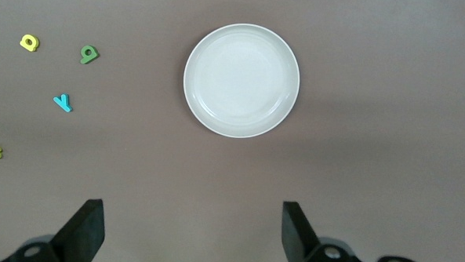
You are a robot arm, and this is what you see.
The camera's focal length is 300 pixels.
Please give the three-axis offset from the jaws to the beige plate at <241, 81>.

0.060 m to the right, 0.044 m up and 0.382 m forward.

